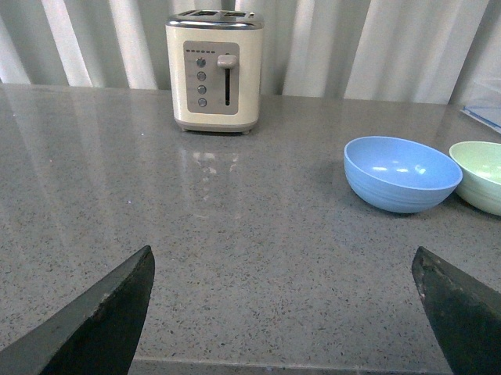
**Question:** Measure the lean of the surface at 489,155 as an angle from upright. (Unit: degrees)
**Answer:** 21

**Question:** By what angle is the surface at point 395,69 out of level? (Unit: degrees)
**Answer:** 89

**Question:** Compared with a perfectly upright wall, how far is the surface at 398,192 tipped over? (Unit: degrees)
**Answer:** 12

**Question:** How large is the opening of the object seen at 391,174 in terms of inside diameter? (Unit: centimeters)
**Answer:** 12.8

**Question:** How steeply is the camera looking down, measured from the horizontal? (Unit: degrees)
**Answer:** 32

